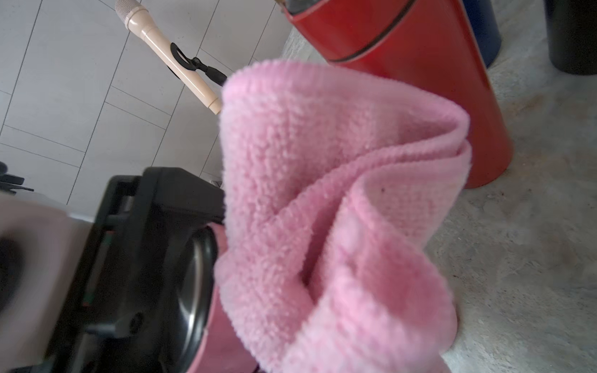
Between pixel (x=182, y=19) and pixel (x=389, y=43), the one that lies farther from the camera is pixel (x=182, y=19).
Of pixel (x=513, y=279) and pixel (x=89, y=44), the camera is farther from pixel (x=89, y=44).
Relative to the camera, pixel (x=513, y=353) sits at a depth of 181 mm.
